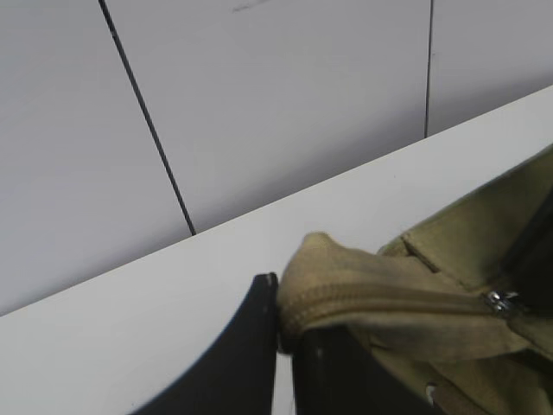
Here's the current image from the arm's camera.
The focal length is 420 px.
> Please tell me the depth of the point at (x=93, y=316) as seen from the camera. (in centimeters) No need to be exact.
44 centimeters
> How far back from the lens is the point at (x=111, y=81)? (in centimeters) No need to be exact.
41 centimeters
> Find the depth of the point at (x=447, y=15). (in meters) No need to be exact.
0.57 meters
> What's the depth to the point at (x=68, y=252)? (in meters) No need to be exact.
0.48 meters
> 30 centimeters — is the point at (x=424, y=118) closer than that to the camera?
no
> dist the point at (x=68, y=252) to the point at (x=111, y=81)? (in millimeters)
200 millimeters
